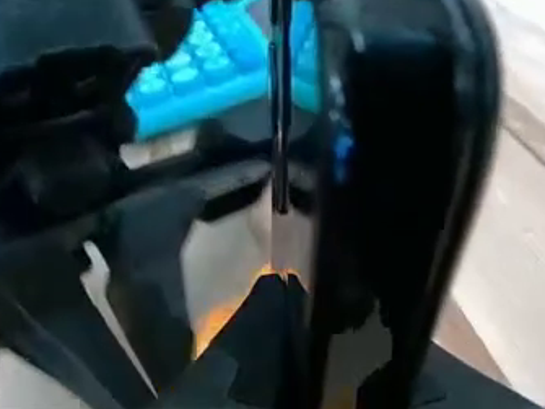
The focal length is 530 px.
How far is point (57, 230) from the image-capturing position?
15.9 cm

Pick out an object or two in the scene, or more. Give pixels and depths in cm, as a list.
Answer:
- phone [392,145]: 4.4 cm

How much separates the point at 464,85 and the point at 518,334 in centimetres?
16.8

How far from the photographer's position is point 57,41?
124mm

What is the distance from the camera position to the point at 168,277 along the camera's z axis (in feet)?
0.555

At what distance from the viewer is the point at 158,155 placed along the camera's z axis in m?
0.297

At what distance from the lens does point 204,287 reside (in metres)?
0.223

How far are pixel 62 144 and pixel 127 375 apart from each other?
0.074m

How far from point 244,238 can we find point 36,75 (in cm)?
13.0

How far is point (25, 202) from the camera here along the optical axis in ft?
0.518

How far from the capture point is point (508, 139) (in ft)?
0.846

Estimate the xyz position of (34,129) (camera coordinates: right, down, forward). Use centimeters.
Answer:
(-7.1, -2.2, 15.4)

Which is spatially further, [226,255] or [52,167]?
[226,255]

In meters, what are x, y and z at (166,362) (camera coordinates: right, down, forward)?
(-0.032, 0.047, 0.155)

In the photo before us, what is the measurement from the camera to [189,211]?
0.183 meters

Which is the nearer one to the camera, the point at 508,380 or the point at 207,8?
the point at 508,380

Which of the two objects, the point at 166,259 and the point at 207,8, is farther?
the point at 207,8

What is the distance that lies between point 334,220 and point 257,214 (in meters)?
0.202
